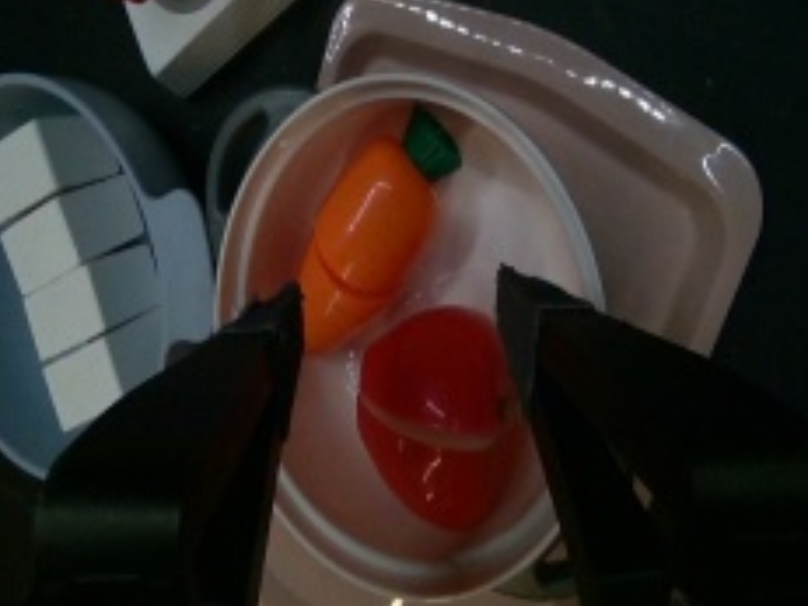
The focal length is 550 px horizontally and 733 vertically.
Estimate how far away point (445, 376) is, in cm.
16.9
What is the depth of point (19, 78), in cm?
20.1
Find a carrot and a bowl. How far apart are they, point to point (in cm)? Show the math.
Carrot: at (379, 215), depth ≈ 18.5 cm
Bowl: at (505, 201), depth ≈ 20.1 cm
Gap across the image ≈ 4.6 cm
Depth gap = 20.1 − 18.5 = 1.6 cm
Distance = √(gap across the image² + depth gap²) = √(4.6² + 1.6²) = 4.9 cm
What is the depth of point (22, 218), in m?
0.218
